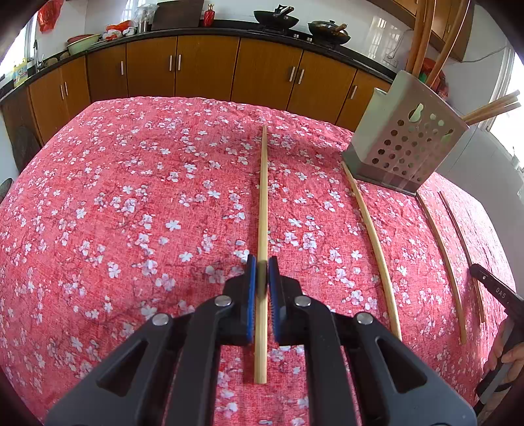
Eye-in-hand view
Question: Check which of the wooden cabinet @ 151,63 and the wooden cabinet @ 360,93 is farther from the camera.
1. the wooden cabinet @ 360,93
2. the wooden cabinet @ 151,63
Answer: 1

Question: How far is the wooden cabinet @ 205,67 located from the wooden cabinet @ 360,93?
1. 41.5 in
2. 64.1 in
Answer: 1

